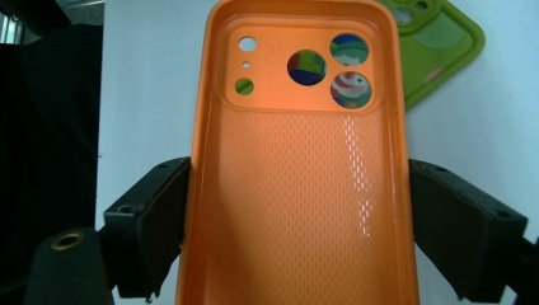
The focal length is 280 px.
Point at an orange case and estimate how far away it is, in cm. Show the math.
Position in the image: (300, 237)
Edge pixels: (192, 152), (406, 152)
Apparent size = 406 - 192 = 214 px
Physical size ~ 6.8 cm
Depth = focal length * physical size / apparent size = 280 * 6.8 / 214 = 8.9 cm
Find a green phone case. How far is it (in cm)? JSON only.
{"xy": [443, 37], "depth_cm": 16.3}
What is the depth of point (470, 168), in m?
0.152
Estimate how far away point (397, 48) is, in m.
0.096
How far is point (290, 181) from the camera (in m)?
0.092
